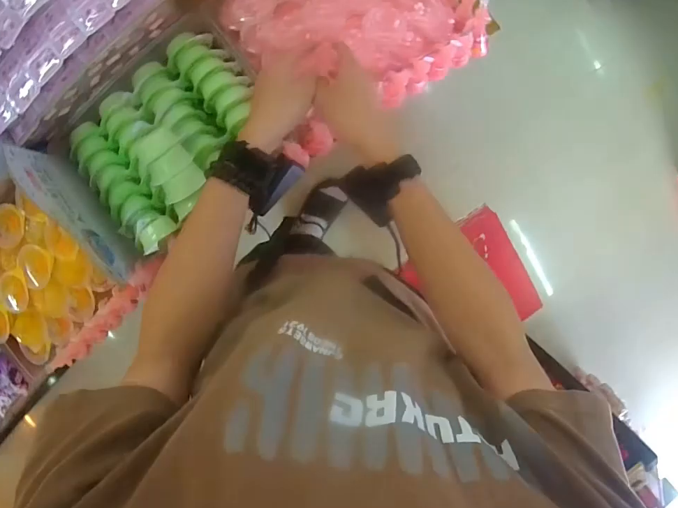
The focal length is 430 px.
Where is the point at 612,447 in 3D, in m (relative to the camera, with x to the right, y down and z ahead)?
(0.213, 0.143, 0.256)

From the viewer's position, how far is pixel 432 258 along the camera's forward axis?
1.252ft

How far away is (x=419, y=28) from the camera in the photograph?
53.3cm

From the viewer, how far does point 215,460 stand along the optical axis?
0.643 feet

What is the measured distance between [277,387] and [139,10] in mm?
481

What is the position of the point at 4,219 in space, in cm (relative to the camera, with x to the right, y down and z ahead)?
(-52.5, -7.3, 52.2)

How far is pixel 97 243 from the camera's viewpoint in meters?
0.51

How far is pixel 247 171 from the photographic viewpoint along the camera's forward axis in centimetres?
39.7

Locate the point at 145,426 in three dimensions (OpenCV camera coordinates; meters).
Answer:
(-0.124, 0.105, 0.235)

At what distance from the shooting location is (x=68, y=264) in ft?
1.83

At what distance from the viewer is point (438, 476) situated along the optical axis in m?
0.20

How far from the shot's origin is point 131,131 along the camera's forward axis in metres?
0.56

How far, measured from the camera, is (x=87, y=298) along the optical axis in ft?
1.94

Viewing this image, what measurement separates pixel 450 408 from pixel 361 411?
0.08m
